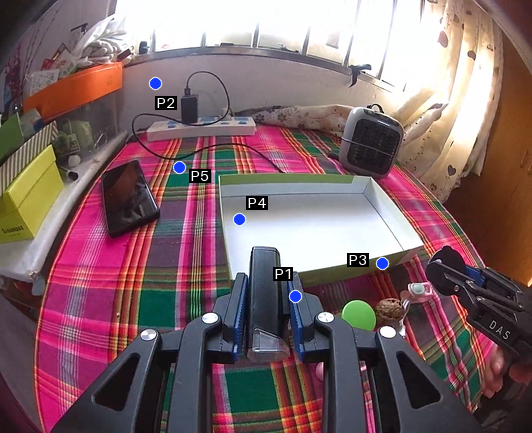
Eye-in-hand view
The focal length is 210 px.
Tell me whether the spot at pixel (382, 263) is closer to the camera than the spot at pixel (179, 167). Yes.
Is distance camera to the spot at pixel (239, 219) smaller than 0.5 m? Yes.
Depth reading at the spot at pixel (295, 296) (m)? 0.093 m.
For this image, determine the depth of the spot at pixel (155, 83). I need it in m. 0.390 m.
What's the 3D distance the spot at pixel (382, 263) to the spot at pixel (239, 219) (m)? 0.174 m.
